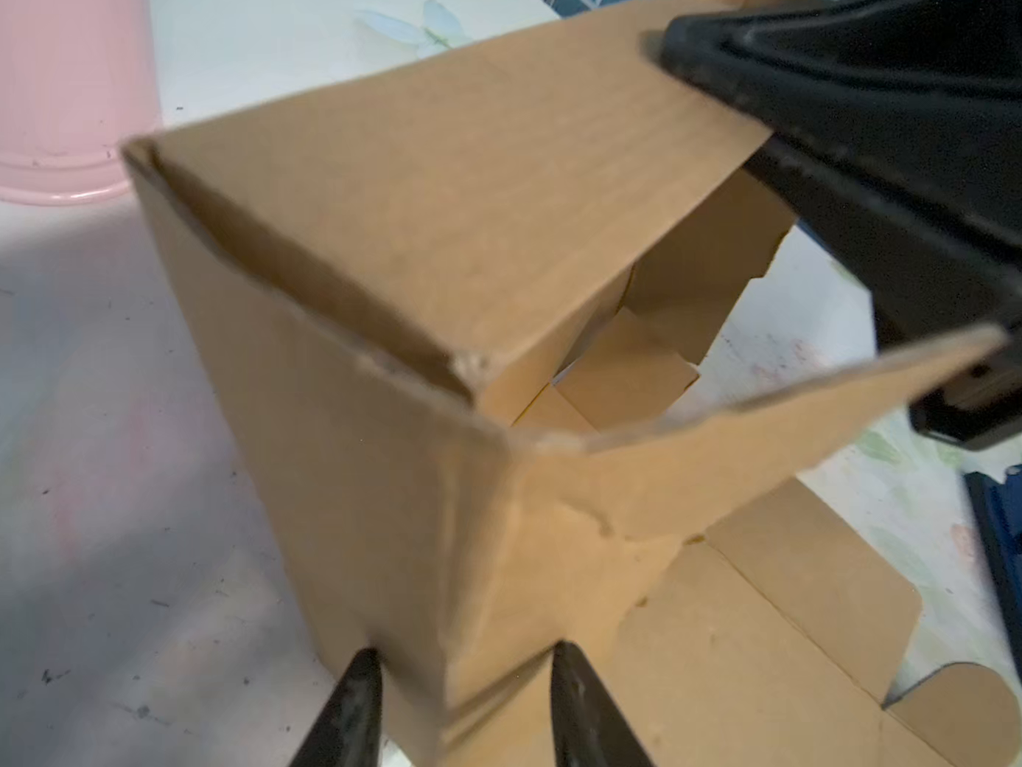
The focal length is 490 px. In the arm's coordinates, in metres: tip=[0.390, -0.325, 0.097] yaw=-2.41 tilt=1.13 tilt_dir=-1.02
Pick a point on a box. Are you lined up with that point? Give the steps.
Box: at (466, 241)
Going straight down, the gripper lands at: (361, 710)
Error right in the picture ≈ -0.025 m, ignoring height (the point only appears right of the landing spot because of the viewpoint)
Error up in the picture ≈ 0.029 m
Picture right, in the arm's axes = (cos(yaw), sin(yaw)) = (cos(-2.41), sin(-2.41)) = (-0.744, -0.668)
Picture up, in the arm's axes = (-sin(yaw), cos(yaw)) = (0.668, -0.744)
Move = error right × picture right + error up × picture up = -0.025 × (-0.744, -0.668) + 0.029 × (0.668, -0.744) = (0.038, -0.005) m
Target = tip + move = (0.390, -0.325) + (0.038, -0.005) = (0.428, -0.330) m
Length of the move = √(0.038² + (-0.005)²) = 0.038 m
Lined up (within 0.02 m)? 0.038 ≥ 0.02, so no
